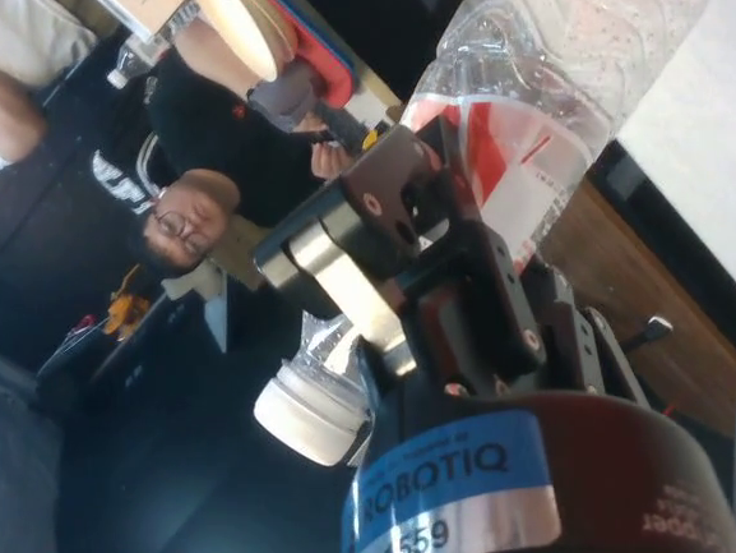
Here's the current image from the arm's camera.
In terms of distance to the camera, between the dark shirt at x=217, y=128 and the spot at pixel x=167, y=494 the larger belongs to the spot at pixel x=167, y=494.
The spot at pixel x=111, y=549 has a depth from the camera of 3.00 metres.
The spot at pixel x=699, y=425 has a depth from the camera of 1.38 metres.
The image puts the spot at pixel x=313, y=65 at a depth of 1.24 metres.
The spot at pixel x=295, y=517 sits 2.32 metres from the camera.
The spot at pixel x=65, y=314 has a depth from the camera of 4.85 metres.
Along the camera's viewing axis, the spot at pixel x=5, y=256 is 4.66 metres out.
